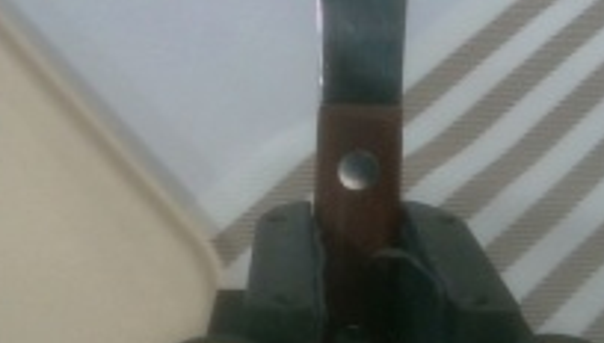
Q: Tell me whether the spot at pixel <238, 31> is closer to the camera than the spot at pixel <362, 60>.
A: nope
Q: What's the camera depth reading for the spot at pixel <531, 202>? Tell me briefly.
A: Somewhere near 25.3cm.
Q: Find the depth of the knife seen at <356, 34>. Tell me briefly.
A: 9.3cm or so.
Q: how far away is the spot at pixel <229, 54> from the camera in this shot
Tell me briefly.
A: Somewhere near 27.0cm.
Q: i need the depth for the spot at pixel <259, 66>
Tell me briefly.
A: Roughly 26.9cm.
Q: Tell me the distance from the viewpoint to the spot at pixel <75, 208>. Tell me briefly.
A: Its depth is about 23.2cm.
